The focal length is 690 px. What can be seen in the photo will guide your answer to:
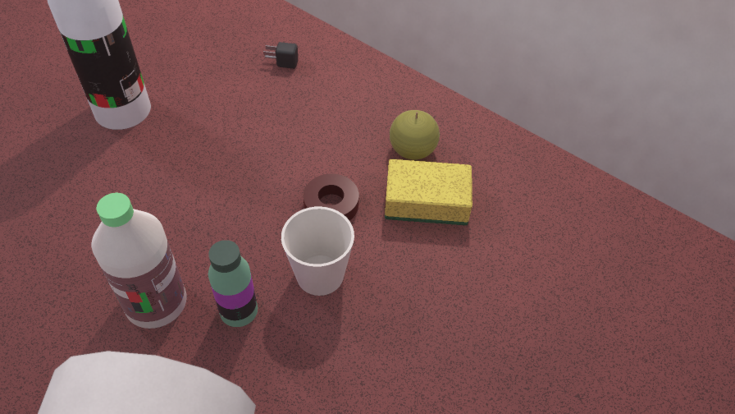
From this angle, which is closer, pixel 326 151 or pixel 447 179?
pixel 447 179

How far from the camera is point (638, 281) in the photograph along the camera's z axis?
804 mm

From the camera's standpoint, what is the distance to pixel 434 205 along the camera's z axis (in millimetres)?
820

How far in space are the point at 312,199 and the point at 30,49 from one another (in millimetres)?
519

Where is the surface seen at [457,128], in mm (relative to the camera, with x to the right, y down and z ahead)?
(123, -107, 947)

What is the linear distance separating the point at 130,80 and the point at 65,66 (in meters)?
0.185

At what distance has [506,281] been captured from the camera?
800 mm

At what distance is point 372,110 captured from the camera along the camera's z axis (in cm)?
96.4

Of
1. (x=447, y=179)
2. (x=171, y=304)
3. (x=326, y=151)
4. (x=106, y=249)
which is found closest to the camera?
(x=106, y=249)

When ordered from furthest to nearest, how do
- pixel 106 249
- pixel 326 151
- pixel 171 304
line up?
pixel 326 151, pixel 171 304, pixel 106 249

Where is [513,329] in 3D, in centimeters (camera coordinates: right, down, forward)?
(16.1, 13.5, 76.3)

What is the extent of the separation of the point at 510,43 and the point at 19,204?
2.710 ft

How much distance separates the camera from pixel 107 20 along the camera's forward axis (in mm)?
807

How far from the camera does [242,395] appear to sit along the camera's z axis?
0.314 meters

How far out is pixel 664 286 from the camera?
2.628 ft

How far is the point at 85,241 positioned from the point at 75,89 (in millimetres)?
269

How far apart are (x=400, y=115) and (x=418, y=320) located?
0.271 metres

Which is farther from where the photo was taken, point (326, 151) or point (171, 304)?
point (326, 151)

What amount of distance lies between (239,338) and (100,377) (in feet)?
1.535

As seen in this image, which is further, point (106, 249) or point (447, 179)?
point (447, 179)

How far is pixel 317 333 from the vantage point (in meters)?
0.755

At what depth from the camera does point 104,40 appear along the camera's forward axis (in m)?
0.821

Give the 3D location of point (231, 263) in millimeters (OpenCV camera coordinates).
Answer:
(-132, 54, 672)
